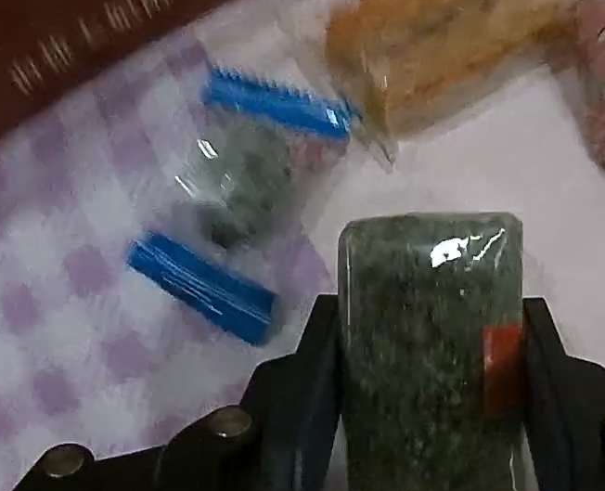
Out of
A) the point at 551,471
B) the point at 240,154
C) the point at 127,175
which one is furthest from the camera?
the point at 127,175

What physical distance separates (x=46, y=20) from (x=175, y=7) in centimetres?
4.3

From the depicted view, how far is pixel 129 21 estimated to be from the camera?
0.162 m

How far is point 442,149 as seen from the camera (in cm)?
15.3

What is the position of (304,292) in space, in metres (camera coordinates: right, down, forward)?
(0.000, 0.012, 0.148)

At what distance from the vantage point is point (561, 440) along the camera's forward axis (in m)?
0.072

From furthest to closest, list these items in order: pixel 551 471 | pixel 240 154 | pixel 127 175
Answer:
1. pixel 127 175
2. pixel 240 154
3. pixel 551 471

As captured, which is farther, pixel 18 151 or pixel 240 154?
pixel 18 151

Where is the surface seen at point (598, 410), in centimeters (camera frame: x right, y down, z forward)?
(4.2, 2.6, 7.4)

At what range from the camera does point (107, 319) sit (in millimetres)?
154

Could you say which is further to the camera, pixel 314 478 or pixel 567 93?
pixel 567 93

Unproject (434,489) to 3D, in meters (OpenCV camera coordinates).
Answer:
(0.023, 0.047, 0.101)

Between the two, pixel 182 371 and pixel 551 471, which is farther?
pixel 182 371

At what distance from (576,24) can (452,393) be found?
0.106 m

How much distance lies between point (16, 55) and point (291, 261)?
0.102m

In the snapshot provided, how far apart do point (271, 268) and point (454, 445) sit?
7.0 cm

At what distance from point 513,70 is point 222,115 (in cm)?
8.5

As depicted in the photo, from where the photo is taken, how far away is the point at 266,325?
0.462ft

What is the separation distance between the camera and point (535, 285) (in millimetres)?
139

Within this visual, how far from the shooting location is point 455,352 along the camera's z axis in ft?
0.321

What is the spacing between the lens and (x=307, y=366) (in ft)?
0.313

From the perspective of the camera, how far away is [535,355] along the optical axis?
0.090 meters
